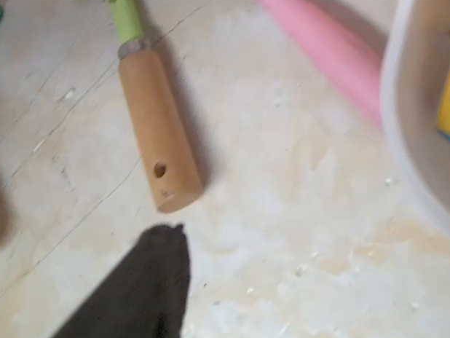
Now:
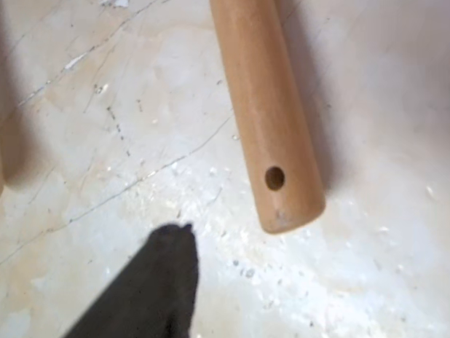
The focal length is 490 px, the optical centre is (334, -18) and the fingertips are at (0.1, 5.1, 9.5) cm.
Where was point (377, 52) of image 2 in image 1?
[231, 83]
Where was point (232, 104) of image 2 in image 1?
[135, 135]
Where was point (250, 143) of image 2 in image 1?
[145, 153]
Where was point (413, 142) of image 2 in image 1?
[259, 134]
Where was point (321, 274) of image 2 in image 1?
[208, 245]
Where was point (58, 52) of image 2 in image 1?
[28, 142]
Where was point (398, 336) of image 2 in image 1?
[261, 273]
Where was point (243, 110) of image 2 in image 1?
[139, 132]
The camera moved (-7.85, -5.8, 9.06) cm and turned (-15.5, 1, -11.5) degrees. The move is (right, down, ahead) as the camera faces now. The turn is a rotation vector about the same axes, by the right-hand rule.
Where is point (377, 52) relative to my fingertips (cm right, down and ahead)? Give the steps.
Same point in image 1: (231, 83)
Lens distortion: small
Corrected for the turn = (231, 83) rotated by (15.5, -1, 11.5) degrees = (219, -73)
Parallax in x = 219 - 377 = -158 px
Pixels from centre = 219 - 334 = -115 px
Depth = (focal length * move right - pixels from centre * move ahead) / parallax = (490 * (-7.85) - (-115) * 9.06) / (-158) = (-3846.5 - (-1041.9)) / (-158) = -2804.6 / (-158) = 17.8 cm
Right of the camera = (x - centre x) * depth / focal length = (377 - 334) * 17.8 / 490 = 1.6 cm
Down from the camera = (y - centre y) * depth / focal length = (52 - (-18)) * 17.8 / 490 = 2.5 cm
From the fingertips = (right, down, depth) - fingertips = (1.6, 2.5, 17.8) - (0.1, 5.1, 9.5) = (1.5, -2.6, 8.3) cm
Is that point where the fingertips would close? no
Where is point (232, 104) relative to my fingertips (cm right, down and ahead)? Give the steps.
Same point in image 1: (135, 135)
Lens distortion: small
Corrected for the turn = (135, 135) rotated by (15.5, -1, 11.5) degrees = (119, -43)
Parallax in y = -43 - 104 = -147 px
Pixels from centre = -43 - (-18) = -25 px
Depth = (focal length * move down - pixels from centre * move ahead) / parallax = (490 * (-5.8) - (-25) * 9.06) / (-147) = (-2842 - (-226.5)) / (-147) = -2615.5 / (-147) = 17.8 cm
Right of the camera ~ -3.7 cm
Down from the camera ~ 4.1 cm
From the fingertips = (right, down, depth) - fingertips = (-3.7, 4.1, 17.8) - (0.1, 5.1, 9.5) = (-3.8, -1.0, 8.3) cm
Is that point where the fingertips would close? no
